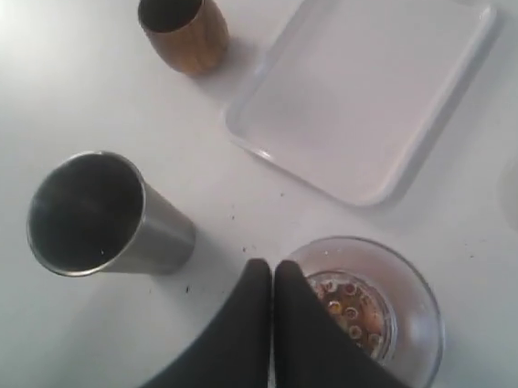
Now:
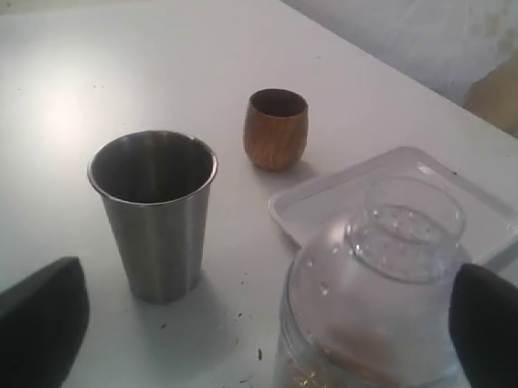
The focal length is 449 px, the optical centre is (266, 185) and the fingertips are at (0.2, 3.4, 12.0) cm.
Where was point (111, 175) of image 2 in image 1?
[64, 243]
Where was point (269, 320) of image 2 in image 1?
[273, 240]
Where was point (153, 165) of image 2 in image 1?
[85, 200]
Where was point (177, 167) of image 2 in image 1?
[108, 183]
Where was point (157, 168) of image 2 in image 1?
[91, 198]
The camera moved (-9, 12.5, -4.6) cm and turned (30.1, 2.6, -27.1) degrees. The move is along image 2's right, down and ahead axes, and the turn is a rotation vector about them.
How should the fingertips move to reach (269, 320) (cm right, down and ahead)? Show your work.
Same point in image 1: (273, 240)
Lens distortion: small
Without the rotation = (273, 240) rotated by (-30.1, -2.6, 27.1) degrees = (155, 504)
Shift in y = 504 - 320 = 184 px
Pixels from centre = 504 - 185 = 319 px
Depth = (focal length * move down - pixels from centre * move ahead) / shift = (449 * 12.5 - 319 * (-4.6)) / 184 = (5612.5 - (-1467.4)) / 184 = 7079.9 / 184 = 38.5 cm
Right of the camera = (x - centre x) * depth / focal length = (269 - 266) * 38.5 / 449 = 0.3 cm
Down from the camera = (y - centre y) * depth / focal length = (320 - 185) * 38.5 / 449 = 11.6 cm
Offset = (right, down, depth) - fingertips = (0.3, 11.6, 38.5) - (0.2, 3.4, 12.0) = (0.1, 8.2, 26.5) cm
Between the fingers? no
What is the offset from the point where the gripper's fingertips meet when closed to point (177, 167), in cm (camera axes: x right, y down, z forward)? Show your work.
Same point in image 1: (108, 183)
Lens distortion: small
Without the rotation = (108, 183) rotated by (-30.1, -2.6, 27.1) degrees = (29, 341)
Shift in y = 341 - 167 = 174 px
Pixels from centre = 341 - 185 = 156 px
Depth = (focal length * move down - pixels from centre * move ahead) / shift = (449 * 12.5 - 156 * (-4.6)) / 174 = (5612.5 - (-717.6)) / 174 = 6330.1 / 174 = 36.4 cm
Right of the camera = (x - centre x) * depth / focal length = (177 - 266) * 36.4 / 449 = -7.2 cm
Down from the camera = (y - centre y) * depth / focal length = (167 - 185) * 36.4 / 449 = -1.5 cm
Offset = (right, down, depth) - fingertips = (-7.2, -1.5, 36.4) - (0.2, 3.4, 12.0) = (-7.4, -4.9, 24.4) cm
Between the fingers? no
